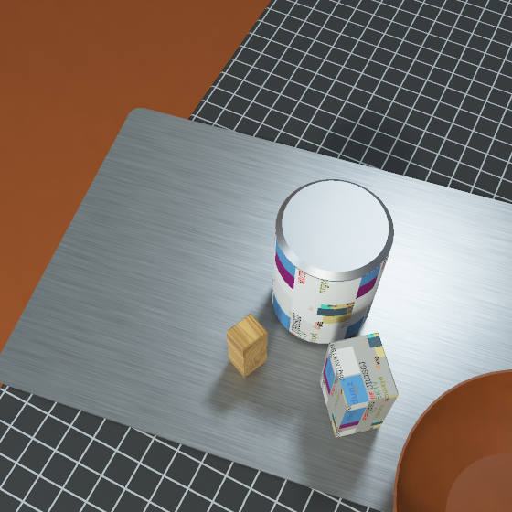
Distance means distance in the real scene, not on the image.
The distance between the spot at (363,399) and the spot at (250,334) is 0.087 meters.
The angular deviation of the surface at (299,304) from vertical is 0 degrees.
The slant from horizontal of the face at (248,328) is 0 degrees.
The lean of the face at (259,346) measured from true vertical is 0 degrees.
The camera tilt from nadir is 29 degrees.
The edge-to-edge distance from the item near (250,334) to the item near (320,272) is 0.026 meters.
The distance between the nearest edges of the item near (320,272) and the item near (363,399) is 0.025 meters.
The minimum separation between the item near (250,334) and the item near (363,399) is 0.041 meters.
